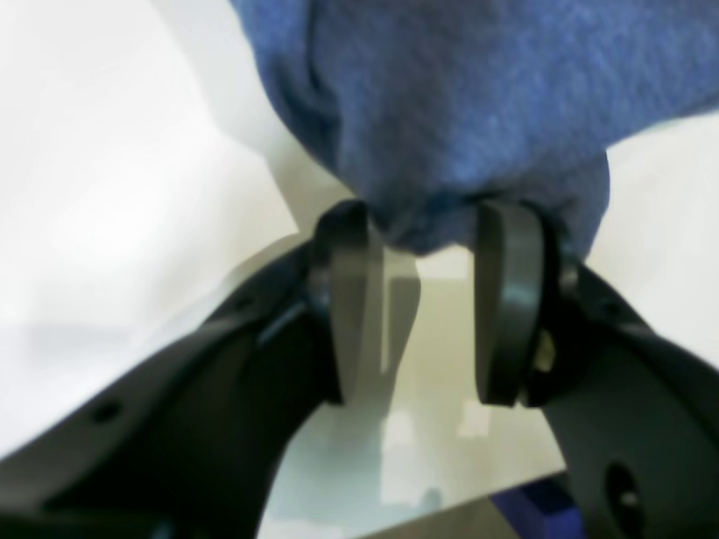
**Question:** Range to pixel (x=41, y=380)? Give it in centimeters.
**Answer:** 13.9 cm

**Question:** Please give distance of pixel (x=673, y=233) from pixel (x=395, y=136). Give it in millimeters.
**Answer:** 128 mm

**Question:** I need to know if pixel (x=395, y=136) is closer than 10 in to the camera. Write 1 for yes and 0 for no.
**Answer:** 1

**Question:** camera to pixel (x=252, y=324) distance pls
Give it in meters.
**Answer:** 0.084 m

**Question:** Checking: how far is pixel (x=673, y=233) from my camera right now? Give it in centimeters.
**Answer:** 16.9 cm

